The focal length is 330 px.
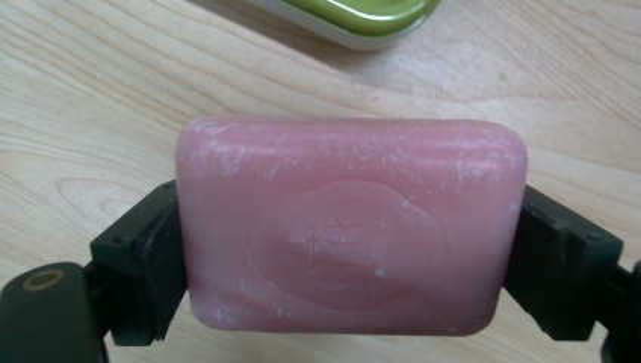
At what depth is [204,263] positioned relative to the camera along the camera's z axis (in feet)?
0.23

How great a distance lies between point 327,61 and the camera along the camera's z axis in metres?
0.13

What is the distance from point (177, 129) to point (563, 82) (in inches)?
6.29

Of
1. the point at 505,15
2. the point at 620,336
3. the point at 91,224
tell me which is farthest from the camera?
the point at 91,224

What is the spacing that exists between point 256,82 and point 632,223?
0.565 feet

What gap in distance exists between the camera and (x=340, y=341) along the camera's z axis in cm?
16.4

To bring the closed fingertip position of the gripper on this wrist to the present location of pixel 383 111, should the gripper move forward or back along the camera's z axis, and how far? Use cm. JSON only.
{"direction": "forward", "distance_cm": 2.3}

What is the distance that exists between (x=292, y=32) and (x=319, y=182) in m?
0.09

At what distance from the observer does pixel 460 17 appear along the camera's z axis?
12.6cm

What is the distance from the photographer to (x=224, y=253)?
0.229 feet

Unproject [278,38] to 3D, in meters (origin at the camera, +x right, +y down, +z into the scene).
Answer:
(-0.016, -0.057, 0.131)

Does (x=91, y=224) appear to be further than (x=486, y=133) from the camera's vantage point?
Yes

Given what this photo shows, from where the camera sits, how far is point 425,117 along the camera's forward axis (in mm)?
136

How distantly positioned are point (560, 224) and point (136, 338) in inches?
3.43

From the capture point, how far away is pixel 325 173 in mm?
63

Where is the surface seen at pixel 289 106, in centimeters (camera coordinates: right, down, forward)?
(-1.3, -3.1, 13.6)

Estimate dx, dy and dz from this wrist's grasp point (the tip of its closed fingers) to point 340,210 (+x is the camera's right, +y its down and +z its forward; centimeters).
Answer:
(-0.5, -0.1, -4.7)

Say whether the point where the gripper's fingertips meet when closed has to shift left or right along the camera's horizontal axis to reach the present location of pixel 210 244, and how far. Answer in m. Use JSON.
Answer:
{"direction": "left", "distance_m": 0.032}

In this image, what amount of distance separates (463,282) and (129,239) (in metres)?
0.07

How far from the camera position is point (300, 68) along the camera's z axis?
0.13m

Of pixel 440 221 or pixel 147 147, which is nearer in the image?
pixel 440 221

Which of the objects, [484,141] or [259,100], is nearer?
[484,141]

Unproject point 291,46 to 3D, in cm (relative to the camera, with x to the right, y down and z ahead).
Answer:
(-1.2, -5.4, 13.1)

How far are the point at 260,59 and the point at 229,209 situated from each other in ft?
0.28

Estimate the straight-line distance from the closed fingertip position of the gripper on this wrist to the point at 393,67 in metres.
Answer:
0.06

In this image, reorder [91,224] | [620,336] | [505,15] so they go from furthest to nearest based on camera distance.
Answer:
[91,224]
[505,15]
[620,336]

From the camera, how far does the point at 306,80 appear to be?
13.4 cm
